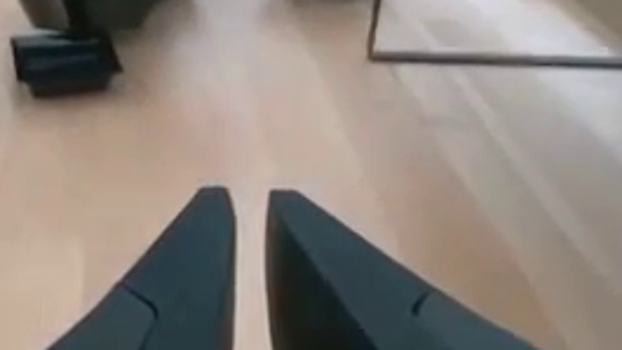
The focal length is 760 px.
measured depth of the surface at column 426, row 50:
54.5 centimetres
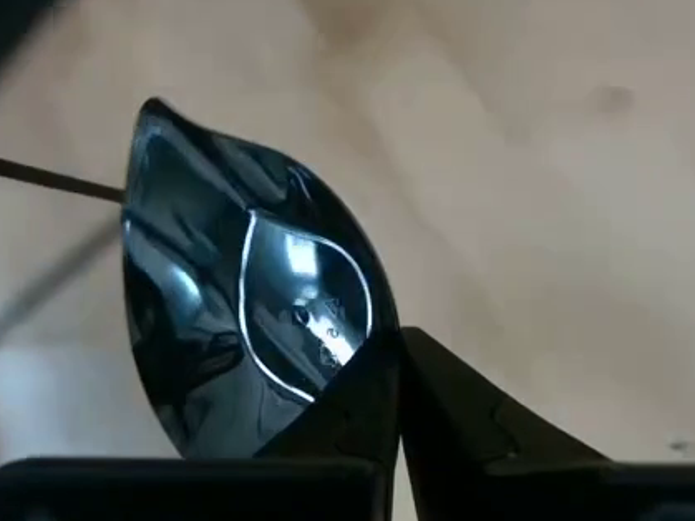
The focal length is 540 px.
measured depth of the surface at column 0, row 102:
41.7 centimetres
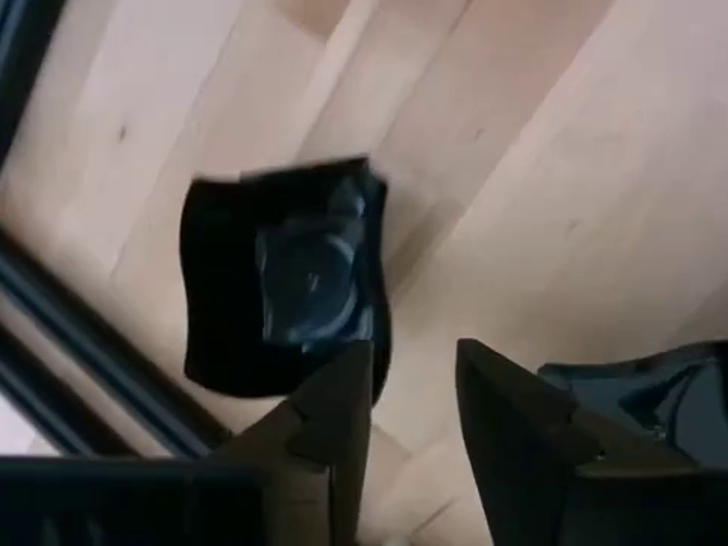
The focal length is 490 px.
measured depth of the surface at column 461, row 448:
23.6 centimetres
